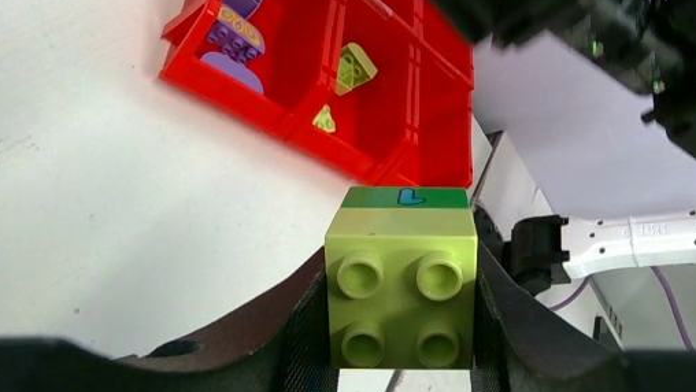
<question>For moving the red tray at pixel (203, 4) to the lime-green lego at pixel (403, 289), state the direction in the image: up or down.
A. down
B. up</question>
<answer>A</answer>
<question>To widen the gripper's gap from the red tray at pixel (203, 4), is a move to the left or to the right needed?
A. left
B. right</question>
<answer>B</answer>
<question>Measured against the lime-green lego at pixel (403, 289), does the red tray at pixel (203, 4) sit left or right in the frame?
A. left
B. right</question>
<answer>A</answer>
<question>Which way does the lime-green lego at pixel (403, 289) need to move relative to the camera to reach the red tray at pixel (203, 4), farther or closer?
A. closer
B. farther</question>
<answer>B</answer>
